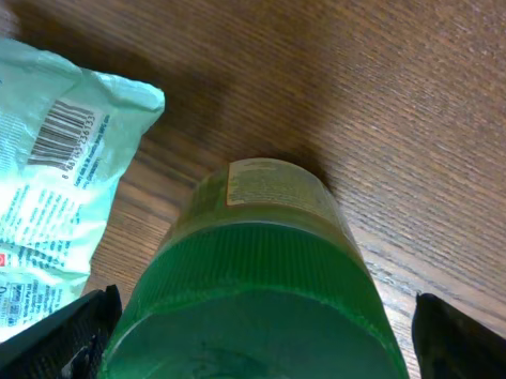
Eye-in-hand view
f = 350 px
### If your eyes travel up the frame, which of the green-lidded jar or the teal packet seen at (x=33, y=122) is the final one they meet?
the teal packet

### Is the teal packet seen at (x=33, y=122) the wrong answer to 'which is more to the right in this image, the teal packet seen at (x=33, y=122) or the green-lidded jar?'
yes

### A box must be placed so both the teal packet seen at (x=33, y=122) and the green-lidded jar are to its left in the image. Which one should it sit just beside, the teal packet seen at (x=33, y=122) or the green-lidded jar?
the green-lidded jar

